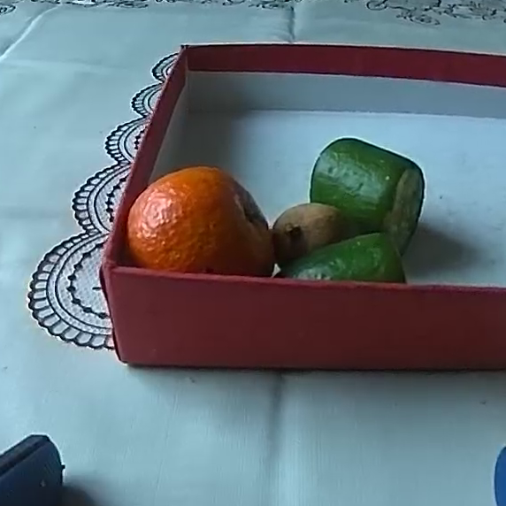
Query: Should a gripper that must stay clear of the small brown fruit at pixel <304, 231> avoid moving left from the orange at pixel <191, 222>, as seen by the camera?
Result: No
Query: Suppose this photo were printed on window glass so it reads correctly from indoors. Seen from outdoors, is the small brown fruit at pixel <304, 231> to the left or right of the orange at pixel <191, 222>?
Result: Left
